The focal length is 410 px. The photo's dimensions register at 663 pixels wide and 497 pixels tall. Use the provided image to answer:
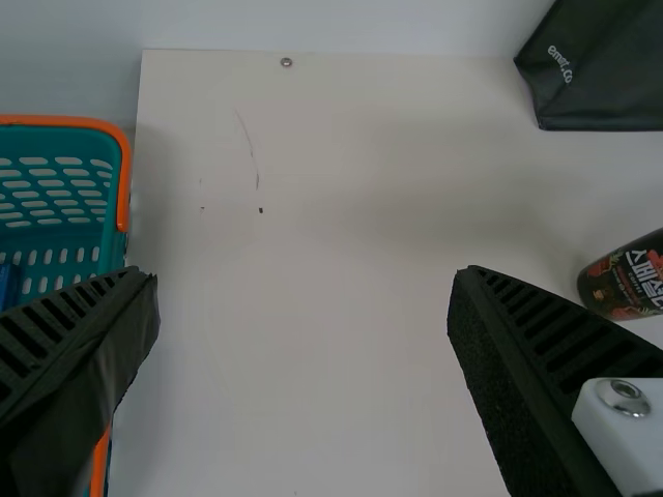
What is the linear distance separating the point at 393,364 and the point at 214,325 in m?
0.17

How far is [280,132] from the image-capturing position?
0.46 metres

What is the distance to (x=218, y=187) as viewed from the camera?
0.42 meters

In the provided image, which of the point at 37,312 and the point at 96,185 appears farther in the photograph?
the point at 96,185

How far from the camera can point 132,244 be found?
383 millimetres

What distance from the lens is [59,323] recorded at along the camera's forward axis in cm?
8.5

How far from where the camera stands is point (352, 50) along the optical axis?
518 mm

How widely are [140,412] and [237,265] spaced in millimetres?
148

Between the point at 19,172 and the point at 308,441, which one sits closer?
the point at 308,441

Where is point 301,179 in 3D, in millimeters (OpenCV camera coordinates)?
(-32, -67, 437)

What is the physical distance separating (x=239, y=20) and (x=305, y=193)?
22.0cm

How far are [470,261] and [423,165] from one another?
12.4 cm

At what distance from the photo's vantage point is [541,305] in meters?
0.09

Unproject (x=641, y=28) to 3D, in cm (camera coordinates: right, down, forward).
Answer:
(31.1, -21.4, 40.2)

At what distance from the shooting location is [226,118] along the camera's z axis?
45.5cm

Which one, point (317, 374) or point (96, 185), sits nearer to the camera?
point (317, 374)

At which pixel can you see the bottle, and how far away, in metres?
(627, 283), 0.346 metres

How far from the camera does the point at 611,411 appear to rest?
0.06 m
